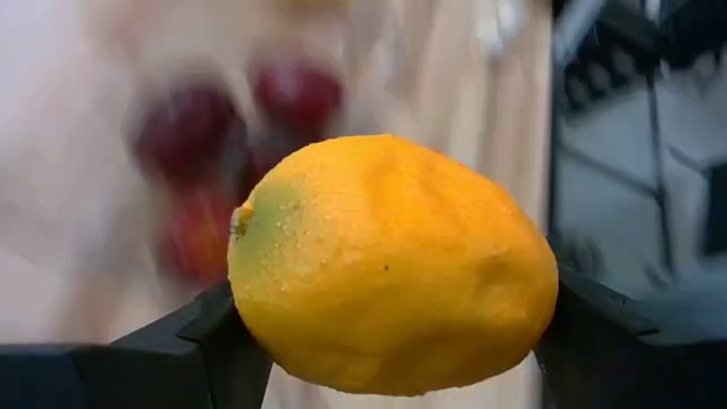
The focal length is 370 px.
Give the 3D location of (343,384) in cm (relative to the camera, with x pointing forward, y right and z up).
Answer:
(7.2, -0.4, -3.5)

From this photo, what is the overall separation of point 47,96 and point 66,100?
1.3 cm

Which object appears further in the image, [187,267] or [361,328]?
[187,267]

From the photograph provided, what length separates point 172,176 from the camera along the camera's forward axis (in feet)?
0.86

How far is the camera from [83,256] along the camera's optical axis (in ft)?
0.86

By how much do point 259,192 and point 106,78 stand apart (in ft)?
1.02

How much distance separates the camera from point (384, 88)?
400 millimetres

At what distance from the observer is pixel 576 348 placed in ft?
0.24

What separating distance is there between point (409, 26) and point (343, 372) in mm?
450

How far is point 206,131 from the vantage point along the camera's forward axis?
0.26 m

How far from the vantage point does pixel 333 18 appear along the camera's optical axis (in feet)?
1.31

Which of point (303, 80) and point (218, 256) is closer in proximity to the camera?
point (218, 256)

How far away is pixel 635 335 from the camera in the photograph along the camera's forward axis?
6.1 cm

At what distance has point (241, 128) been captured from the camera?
0.28 m

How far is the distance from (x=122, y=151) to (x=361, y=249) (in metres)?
0.30

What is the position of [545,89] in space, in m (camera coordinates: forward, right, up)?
(0.493, 0.243, 0.160)

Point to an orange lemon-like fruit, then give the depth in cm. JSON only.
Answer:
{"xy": [391, 261], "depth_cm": 6.5}

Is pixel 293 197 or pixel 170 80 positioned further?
pixel 170 80
